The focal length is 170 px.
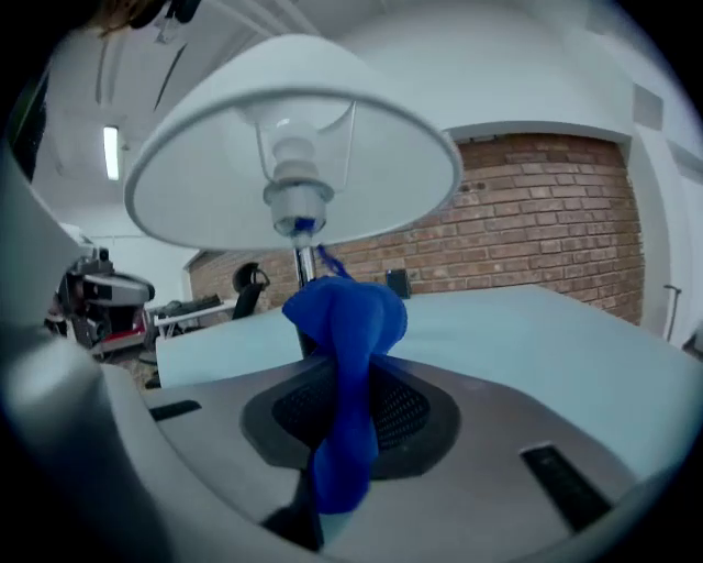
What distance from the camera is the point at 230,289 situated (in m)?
1.604

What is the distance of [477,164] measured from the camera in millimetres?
561

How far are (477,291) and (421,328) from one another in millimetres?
417

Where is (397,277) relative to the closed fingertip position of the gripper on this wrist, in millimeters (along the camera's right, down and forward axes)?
(178, -52, 559)

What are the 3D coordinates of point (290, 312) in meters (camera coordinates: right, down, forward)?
(-0.044, 0.024, 0.107)

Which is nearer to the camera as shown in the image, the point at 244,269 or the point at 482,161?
the point at 482,161

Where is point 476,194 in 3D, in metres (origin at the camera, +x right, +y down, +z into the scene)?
(0.527, -0.363, 0.587)

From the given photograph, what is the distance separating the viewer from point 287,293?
114.7cm

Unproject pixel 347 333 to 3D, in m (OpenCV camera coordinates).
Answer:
(-0.005, 0.034, 0.098)

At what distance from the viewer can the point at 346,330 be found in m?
0.098

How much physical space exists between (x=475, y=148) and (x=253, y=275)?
4.410ft

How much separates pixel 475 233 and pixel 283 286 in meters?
1.194

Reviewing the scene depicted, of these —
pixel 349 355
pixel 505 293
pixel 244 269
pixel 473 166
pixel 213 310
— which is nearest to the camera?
pixel 349 355

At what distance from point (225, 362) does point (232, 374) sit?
0.069 meters

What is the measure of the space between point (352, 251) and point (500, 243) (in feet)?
2.313

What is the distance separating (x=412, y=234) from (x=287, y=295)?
3.023ft

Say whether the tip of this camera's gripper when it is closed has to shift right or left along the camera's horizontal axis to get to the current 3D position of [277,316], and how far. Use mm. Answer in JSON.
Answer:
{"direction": "left", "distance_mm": 332}

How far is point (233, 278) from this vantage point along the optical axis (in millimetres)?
719

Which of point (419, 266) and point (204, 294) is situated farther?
point (204, 294)

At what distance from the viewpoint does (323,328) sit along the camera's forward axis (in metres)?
0.105

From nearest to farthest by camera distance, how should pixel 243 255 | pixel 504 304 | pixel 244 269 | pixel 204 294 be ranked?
pixel 504 304, pixel 244 269, pixel 243 255, pixel 204 294

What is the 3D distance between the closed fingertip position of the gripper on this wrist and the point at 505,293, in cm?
68.9

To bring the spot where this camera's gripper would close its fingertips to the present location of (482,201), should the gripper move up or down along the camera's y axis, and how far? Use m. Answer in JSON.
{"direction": "up", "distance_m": 0.379}

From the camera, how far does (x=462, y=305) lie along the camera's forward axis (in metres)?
0.471

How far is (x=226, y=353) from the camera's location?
13.09 inches

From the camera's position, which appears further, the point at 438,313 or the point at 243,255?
the point at 243,255

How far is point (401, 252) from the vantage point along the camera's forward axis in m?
0.765
